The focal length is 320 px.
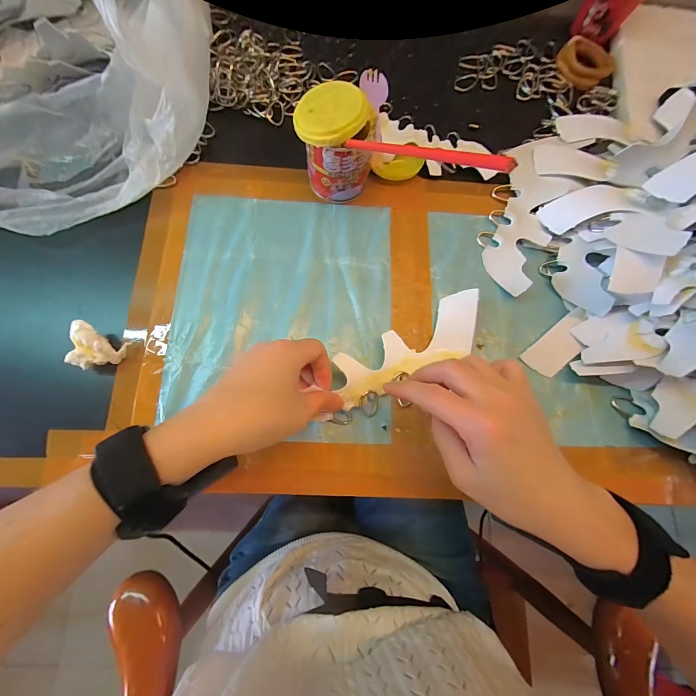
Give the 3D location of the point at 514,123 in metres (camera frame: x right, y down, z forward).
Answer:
(0.198, -0.267, 0.377)

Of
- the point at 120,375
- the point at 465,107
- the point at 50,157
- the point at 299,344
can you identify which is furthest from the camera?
the point at 465,107

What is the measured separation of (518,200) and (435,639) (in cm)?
42.8

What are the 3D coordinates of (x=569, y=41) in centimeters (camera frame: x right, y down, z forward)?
(27.4, -37.9, 39.2)

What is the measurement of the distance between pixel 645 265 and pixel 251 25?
20.12 inches

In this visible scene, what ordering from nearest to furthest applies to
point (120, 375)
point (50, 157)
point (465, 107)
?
point (120, 375)
point (50, 157)
point (465, 107)

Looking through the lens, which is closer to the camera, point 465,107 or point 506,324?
point 506,324

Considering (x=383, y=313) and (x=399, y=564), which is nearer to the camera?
(x=383, y=313)

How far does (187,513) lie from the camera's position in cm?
92.9

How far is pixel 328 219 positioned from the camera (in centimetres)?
33.7

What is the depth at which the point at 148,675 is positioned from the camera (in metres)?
0.313

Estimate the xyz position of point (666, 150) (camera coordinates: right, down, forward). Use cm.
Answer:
(28.6, -17.7, 28.4)

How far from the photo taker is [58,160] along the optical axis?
1.065 ft

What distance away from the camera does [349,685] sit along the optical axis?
234mm

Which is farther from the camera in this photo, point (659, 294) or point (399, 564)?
point (399, 564)

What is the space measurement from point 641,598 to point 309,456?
0.235m

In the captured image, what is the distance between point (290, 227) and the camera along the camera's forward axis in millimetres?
333

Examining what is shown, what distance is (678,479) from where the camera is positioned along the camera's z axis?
11.42 inches

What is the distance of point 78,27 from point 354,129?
1.104ft

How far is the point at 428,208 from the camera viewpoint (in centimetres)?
34.4

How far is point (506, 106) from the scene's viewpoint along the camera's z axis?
1.253 ft

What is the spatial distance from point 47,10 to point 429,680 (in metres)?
0.691

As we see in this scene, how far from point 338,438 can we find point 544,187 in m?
0.336
